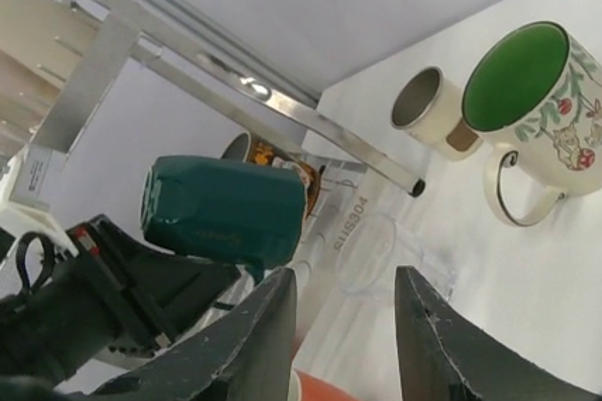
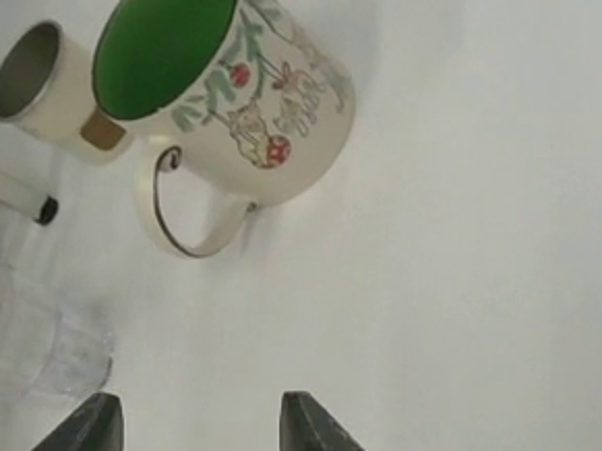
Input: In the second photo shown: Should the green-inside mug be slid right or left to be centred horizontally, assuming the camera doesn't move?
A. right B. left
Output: A
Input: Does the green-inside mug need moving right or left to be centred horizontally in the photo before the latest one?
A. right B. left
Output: B
